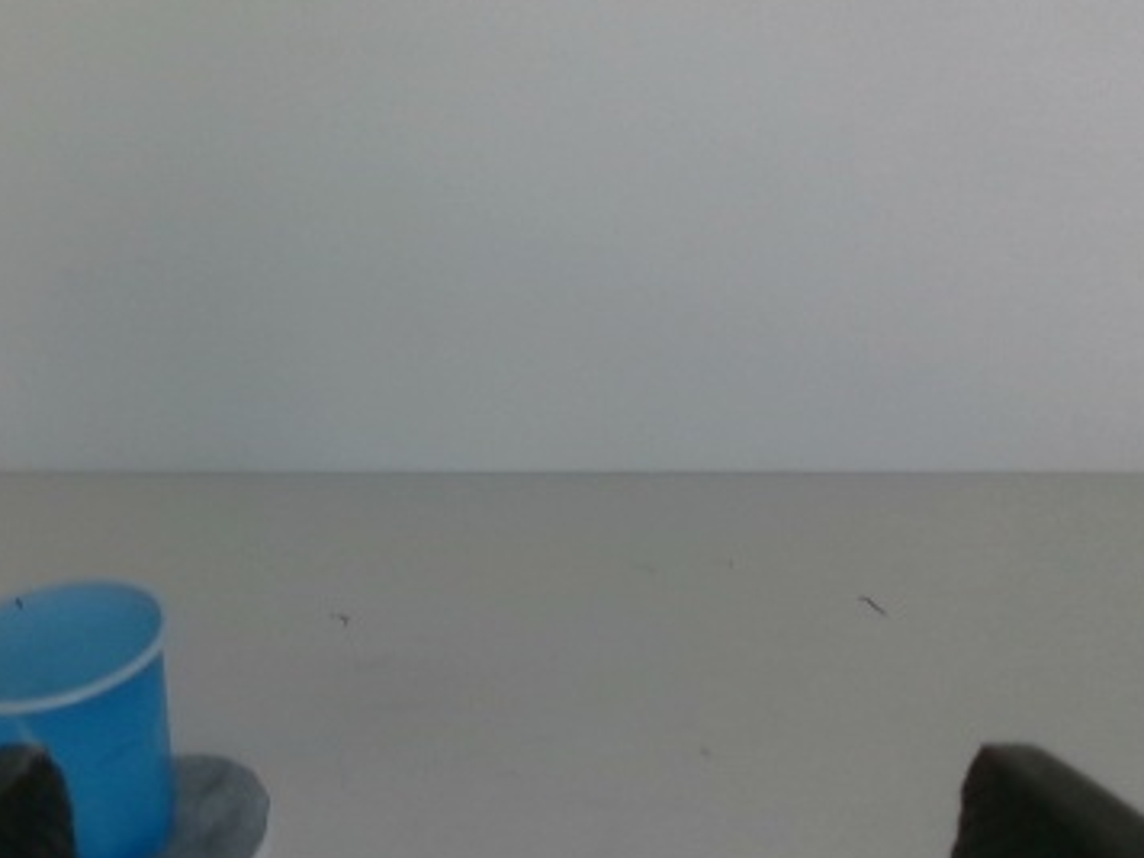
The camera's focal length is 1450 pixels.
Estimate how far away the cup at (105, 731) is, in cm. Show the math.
Actual span ~ 8.6 cm
Opposite edges: (13, 600), (170, 823)
Span in the image = sqrt((170 - 13)**2 + (823 - 600)**2) = 273 px
Depth = focal length * actual span / span in the image = 1450 * 8.6 / 273 = 45.7 cm
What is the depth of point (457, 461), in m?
0.699
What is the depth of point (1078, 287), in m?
0.623
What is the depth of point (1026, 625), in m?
0.553
